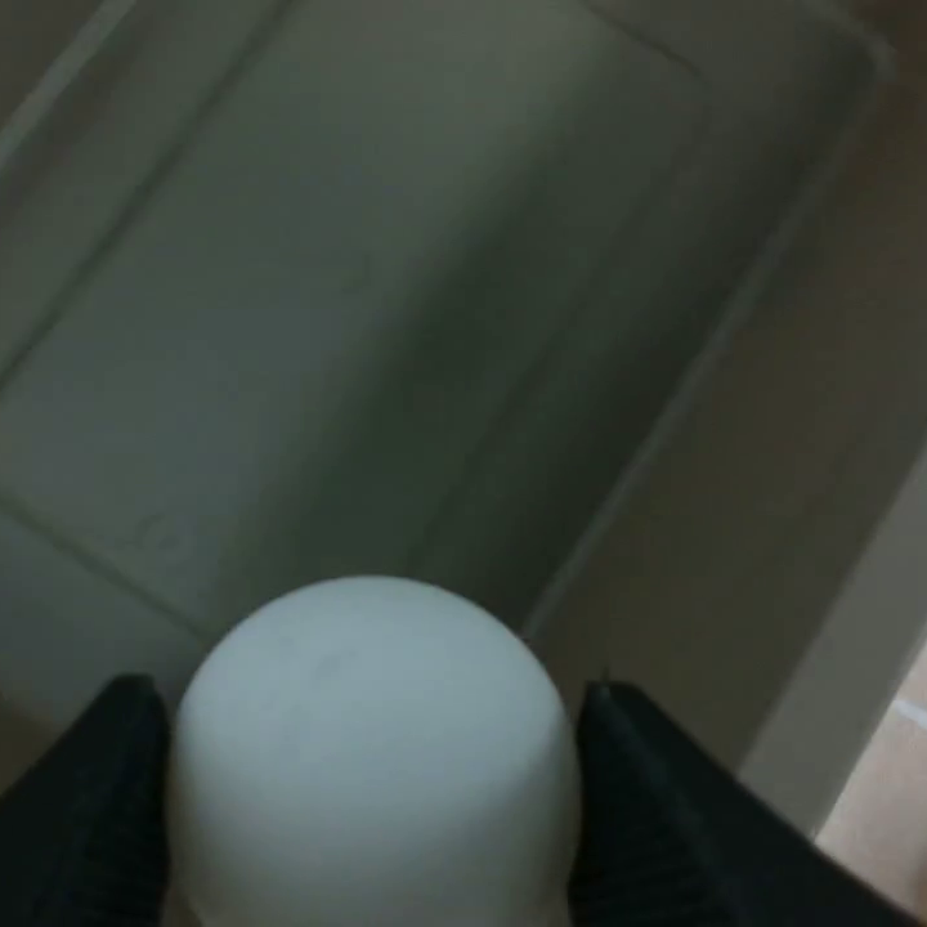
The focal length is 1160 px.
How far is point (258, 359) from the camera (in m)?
0.264
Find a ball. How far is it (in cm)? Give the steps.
Pixel: (372, 802)
Opposite edges: (173, 751), (574, 751)
Size in pixels = 574 − 173 = 401 px
Real size ≈ 3.6 cm
Depth = focal length × real size / size in pixels = 1160 × 3.6 / 401 = 10.4 cm
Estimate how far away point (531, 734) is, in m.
0.102
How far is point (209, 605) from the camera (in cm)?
25.3
